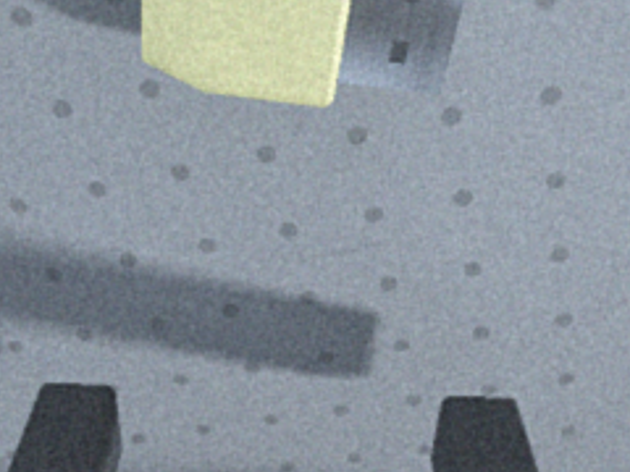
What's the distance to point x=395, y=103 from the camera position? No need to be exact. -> 93 millimetres
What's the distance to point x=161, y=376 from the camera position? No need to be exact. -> 116 millimetres
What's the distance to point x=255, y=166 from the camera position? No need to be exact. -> 97 millimetres
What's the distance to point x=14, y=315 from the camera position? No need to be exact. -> 110 millimetres
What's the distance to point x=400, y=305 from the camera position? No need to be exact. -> 108 millimetres
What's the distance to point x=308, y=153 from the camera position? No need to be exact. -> 96 millimetres
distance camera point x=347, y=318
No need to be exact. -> 109 millimetres
